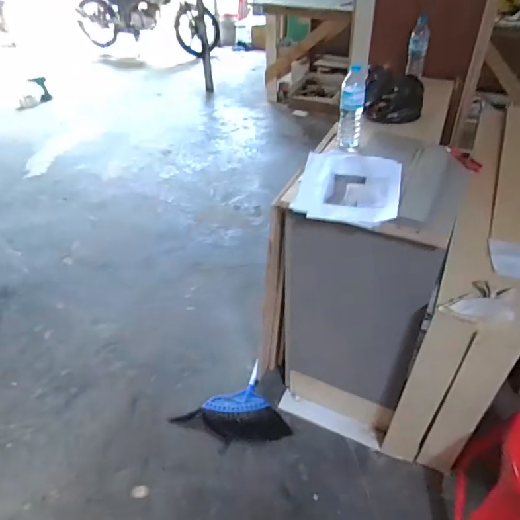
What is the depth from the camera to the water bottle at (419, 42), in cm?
160.8
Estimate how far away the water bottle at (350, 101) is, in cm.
125.4
